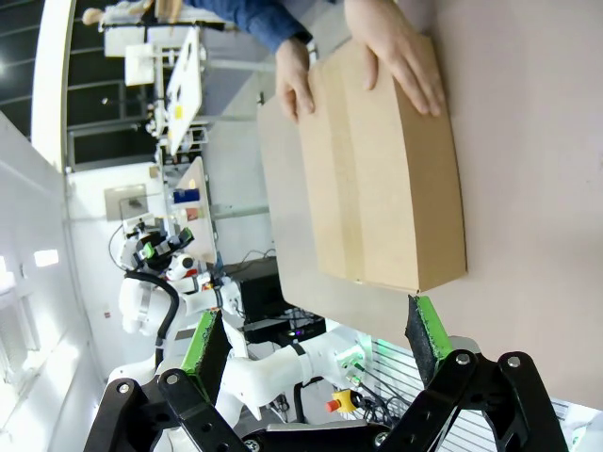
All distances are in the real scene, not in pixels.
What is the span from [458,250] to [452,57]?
10.52 inches

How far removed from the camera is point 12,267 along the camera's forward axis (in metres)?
2.324

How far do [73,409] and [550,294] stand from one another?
420.9 cm

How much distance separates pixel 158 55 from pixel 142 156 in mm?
1538

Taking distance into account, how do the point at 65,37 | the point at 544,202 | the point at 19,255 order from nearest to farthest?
the point at 544,202 < the point at 19,255 < the point at 65,37

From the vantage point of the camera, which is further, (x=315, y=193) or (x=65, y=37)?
(x=65, y=37)

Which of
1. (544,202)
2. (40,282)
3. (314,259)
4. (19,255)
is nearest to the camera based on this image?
(544,202)

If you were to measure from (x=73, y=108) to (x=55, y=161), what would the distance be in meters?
0.885

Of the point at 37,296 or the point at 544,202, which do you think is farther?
the point at 37,296

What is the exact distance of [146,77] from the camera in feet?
13.613

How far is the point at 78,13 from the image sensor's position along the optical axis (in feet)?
12.222

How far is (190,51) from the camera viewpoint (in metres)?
1.796

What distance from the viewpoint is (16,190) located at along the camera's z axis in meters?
2.539

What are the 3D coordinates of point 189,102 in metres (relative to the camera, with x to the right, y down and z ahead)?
(-0.665, -0.784, 1.850)

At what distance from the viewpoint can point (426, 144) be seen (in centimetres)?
39.9

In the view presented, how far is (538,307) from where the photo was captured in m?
0.346

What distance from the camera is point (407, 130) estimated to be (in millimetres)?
383

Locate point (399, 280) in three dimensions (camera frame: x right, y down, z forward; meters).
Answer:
(0.125, 0.059, 0.429)

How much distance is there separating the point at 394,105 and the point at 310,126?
20.5 centimetres

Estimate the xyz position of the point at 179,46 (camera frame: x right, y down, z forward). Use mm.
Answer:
(-1803, -2762, 4282)

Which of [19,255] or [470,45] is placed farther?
[19,255]

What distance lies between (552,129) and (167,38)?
204.00 inches

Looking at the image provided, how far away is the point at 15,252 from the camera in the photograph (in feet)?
7.930
